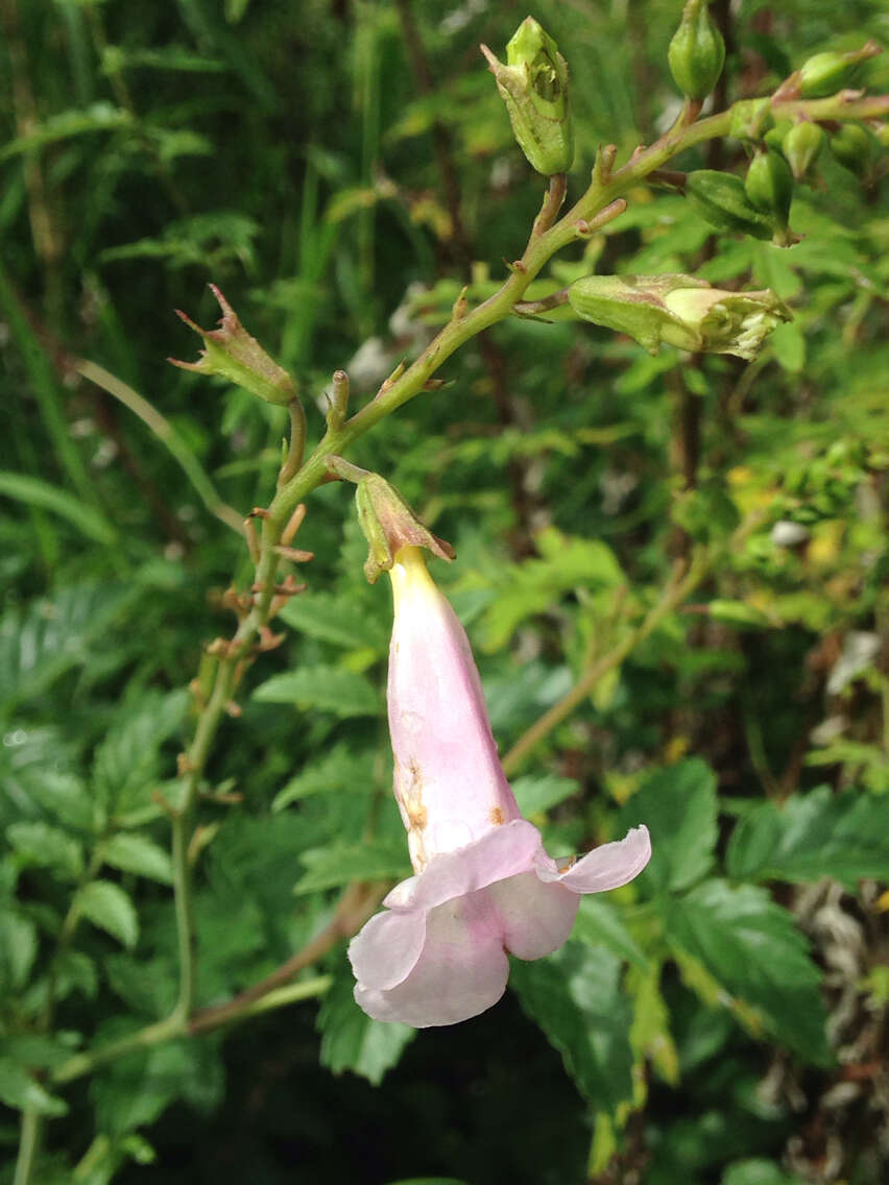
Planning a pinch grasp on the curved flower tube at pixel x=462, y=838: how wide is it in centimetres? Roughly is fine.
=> 3
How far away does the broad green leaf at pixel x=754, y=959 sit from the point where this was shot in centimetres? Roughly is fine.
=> 23
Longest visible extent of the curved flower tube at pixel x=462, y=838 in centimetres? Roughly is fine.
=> 6
